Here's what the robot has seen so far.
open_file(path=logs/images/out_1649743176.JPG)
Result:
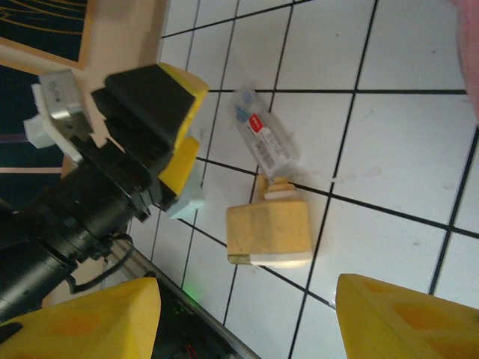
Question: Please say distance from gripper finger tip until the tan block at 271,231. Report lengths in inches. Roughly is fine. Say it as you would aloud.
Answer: seven inches

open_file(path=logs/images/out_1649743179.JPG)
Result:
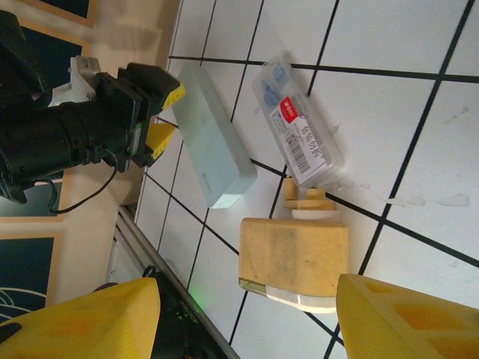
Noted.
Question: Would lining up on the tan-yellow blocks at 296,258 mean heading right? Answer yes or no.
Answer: yes

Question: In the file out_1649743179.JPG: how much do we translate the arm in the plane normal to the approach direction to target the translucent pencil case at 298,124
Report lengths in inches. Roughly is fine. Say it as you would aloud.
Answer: right by two inches and up by zero inches

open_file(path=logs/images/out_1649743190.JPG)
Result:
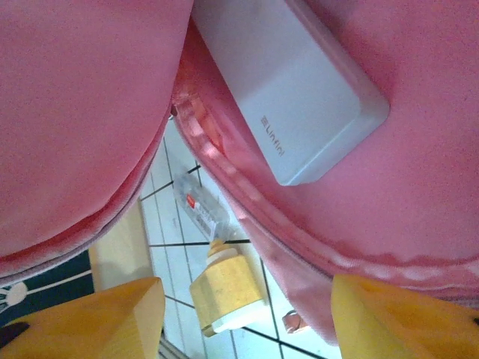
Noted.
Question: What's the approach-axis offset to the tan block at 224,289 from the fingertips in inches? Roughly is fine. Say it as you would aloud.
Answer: five inches

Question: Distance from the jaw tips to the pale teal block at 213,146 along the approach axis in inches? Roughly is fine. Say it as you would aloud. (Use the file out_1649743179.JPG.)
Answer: ten inches

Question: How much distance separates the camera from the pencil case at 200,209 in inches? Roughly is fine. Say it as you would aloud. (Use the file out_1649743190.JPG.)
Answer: fourteen inches

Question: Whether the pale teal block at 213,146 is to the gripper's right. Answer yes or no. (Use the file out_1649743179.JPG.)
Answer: no

